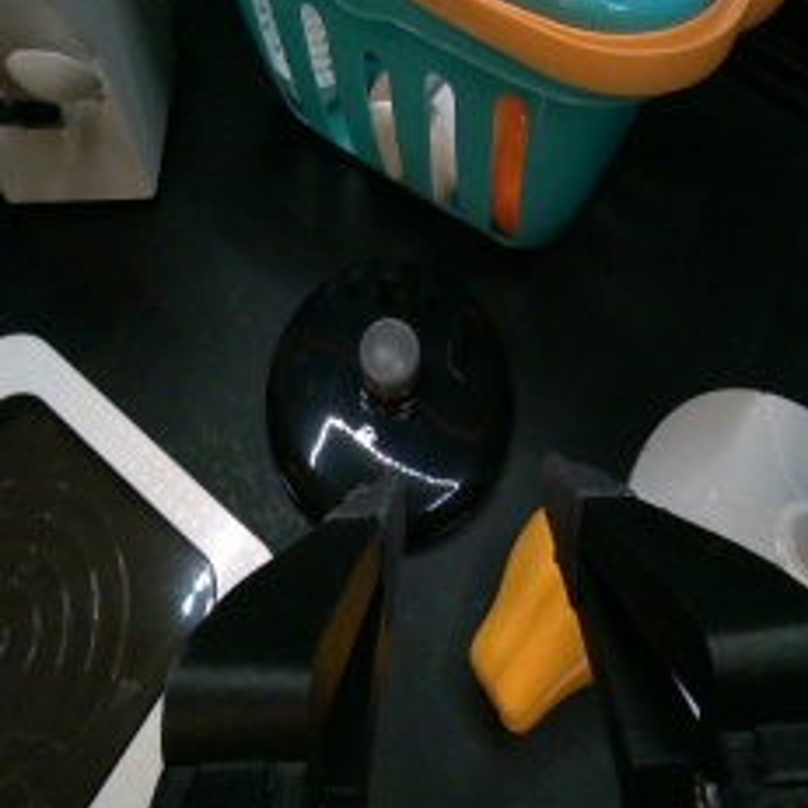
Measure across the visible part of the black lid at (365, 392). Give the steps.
Actual size ≈ 11.3 cm
Opposite edges: (270, 373), (510, 421)
Apparent size = √((510 − 270)² + (421 − 373)²) = 245 px
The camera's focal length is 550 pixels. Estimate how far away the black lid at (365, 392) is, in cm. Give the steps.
Distance from the camera = focal length × actual size ÷ apparent size = 550 × 11.3 ÷ 245 = 25.4 cm
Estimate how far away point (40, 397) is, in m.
0.228
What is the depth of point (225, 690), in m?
0.070
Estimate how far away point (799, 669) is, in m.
0.071
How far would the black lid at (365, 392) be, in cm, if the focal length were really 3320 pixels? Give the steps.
Distance from the camera = focal length × actual size ÷ apparent size = 3320 × 11.3 ÷ 245 = 153.1 cm
